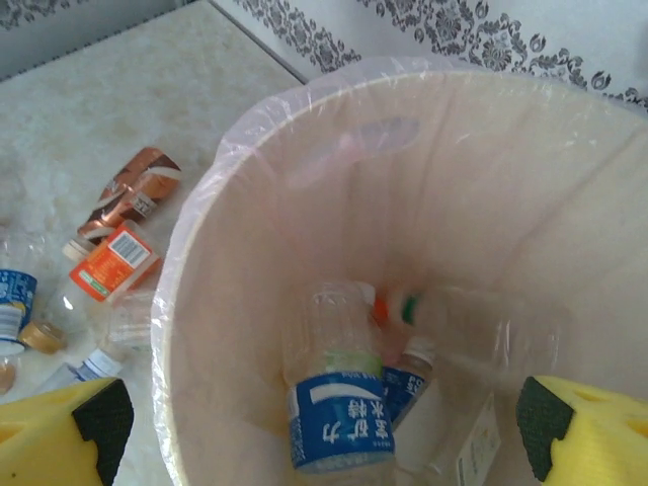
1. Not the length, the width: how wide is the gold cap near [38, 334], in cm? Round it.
3
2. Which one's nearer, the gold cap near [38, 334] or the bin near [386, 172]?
bin
